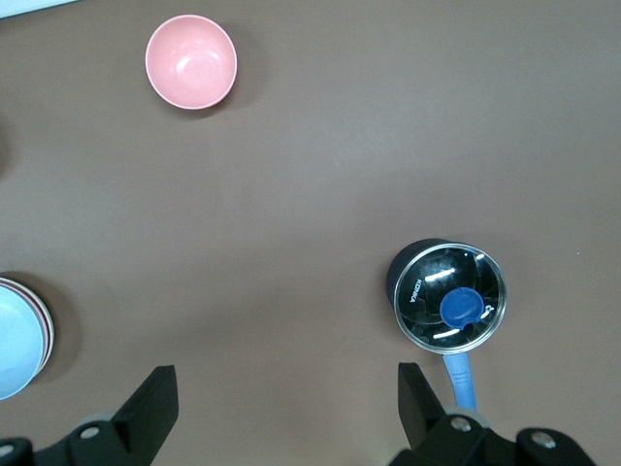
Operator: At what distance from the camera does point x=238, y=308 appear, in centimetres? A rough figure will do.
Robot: 65 cm
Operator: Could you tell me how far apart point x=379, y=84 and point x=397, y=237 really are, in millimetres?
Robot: 253 mm
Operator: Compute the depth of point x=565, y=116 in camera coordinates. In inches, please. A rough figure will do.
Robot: 24 in
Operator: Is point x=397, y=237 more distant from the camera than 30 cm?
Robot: yes
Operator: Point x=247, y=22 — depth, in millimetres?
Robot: 599 mm
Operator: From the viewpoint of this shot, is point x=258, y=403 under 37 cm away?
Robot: no
